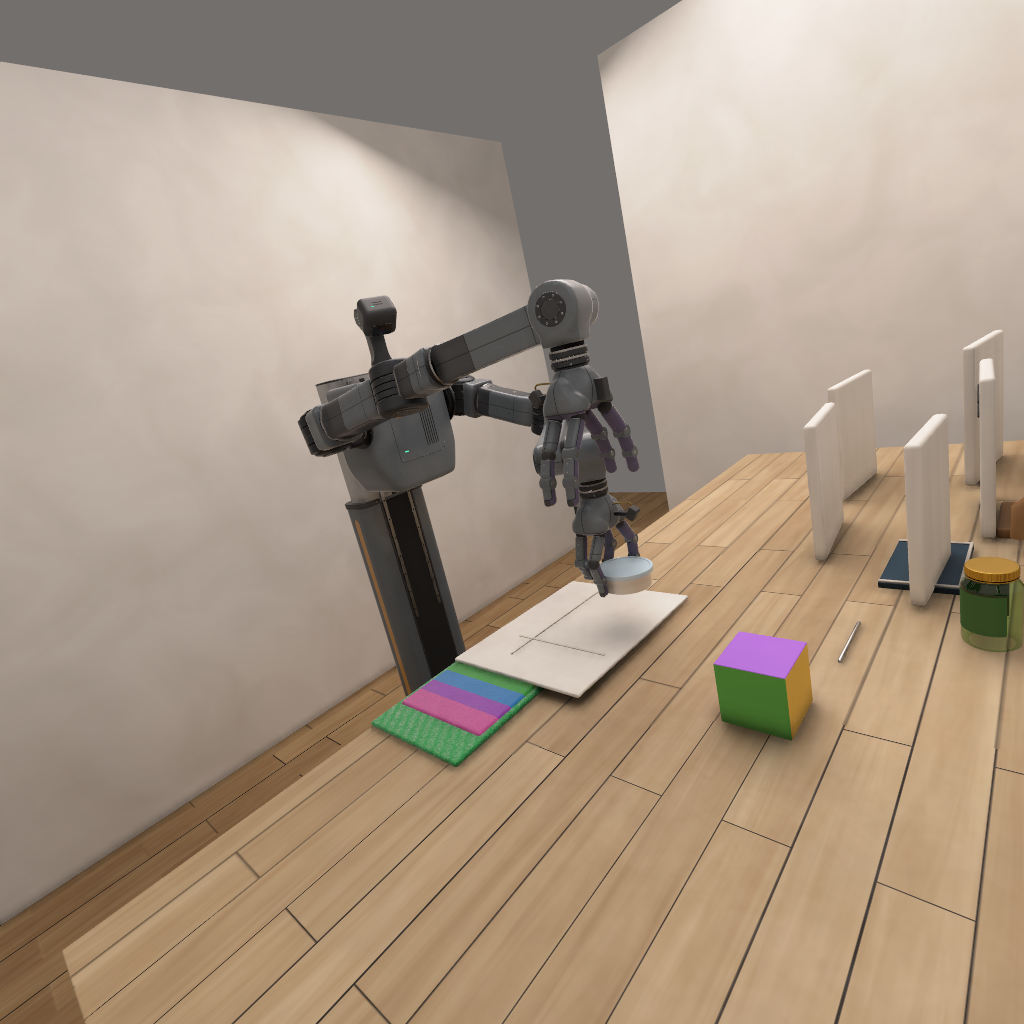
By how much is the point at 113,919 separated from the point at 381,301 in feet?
4.24

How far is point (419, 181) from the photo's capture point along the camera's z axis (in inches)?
114.75

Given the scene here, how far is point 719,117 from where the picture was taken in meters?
2.35

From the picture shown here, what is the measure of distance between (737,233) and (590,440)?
1.93m

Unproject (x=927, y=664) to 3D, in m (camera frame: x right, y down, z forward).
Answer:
(0.639, 0.234, 0.869)

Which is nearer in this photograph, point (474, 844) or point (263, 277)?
point (474, 844)

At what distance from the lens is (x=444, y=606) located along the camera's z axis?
73.65 inches

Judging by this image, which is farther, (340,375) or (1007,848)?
(340,375)

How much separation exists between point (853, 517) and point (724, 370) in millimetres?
1402

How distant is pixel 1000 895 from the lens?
538 mm

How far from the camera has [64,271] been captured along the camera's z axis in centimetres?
187.6

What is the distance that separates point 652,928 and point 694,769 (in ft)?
0.76

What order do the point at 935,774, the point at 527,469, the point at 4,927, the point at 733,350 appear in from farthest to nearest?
the point at 527,469, the point at 733,350, the point at 4,927, the point at 935,774

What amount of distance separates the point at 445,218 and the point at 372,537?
2143 mm

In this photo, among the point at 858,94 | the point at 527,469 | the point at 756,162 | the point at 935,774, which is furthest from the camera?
the point at 527,469

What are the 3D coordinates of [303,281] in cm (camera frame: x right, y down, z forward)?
(-91.2, -100.8, 247.4)

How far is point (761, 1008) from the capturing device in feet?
1.62

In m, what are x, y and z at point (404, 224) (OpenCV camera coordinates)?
(-0.542, -1.450, 2.852)

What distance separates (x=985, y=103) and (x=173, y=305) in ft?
9.43

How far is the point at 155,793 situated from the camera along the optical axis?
6.874ft

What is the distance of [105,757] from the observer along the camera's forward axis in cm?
198.2

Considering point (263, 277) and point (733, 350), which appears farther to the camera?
point (733, 350)

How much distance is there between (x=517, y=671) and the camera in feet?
3.51
